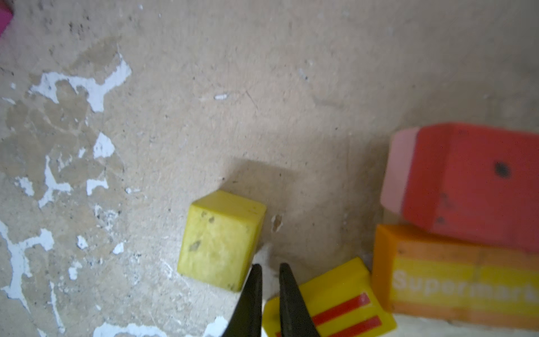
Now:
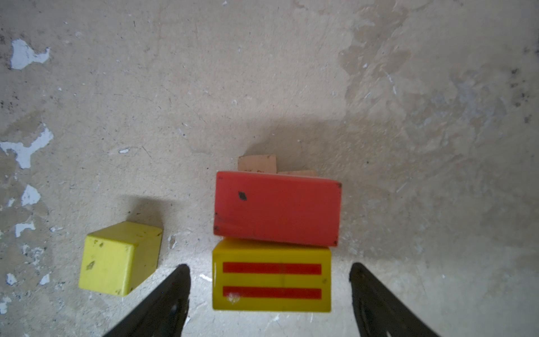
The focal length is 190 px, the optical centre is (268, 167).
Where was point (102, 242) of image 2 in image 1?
[212, 216]
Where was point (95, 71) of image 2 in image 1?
out of view
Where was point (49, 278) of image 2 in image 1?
[123, 247]
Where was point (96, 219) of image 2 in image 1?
[181, 184]
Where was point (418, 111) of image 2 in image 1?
out of view
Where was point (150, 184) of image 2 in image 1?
[253, 144]
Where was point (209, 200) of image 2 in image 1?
[334, 173]
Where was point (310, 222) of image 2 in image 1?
out of view
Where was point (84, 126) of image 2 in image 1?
[171, 60]
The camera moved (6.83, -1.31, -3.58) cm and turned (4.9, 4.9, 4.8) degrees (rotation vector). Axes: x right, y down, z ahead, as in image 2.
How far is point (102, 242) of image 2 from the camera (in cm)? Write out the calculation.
Match in image 1: (212, 216)
Lens distortion: small
Corrected for the turn = (212, 216) rotated by (-4.9, -4.9, -4.8) degrees = (197, 241)
Shift in x = 197 - 102 = 95 px
Pixels from centre = 197 - 268 = -71 px
Depth = (focal length × move right - pixels from centre × move ahead) / shift = (190 × 6.83 - (-71) × (-3.58)) / 95 = (1297.7 - 254.18) / 95 = 1043.52 / 95 = 11.0 cm
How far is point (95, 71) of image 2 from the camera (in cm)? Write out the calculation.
Match in image 1: out of view, so can't triangulate
Depth by eye ≈ 13.8 cm
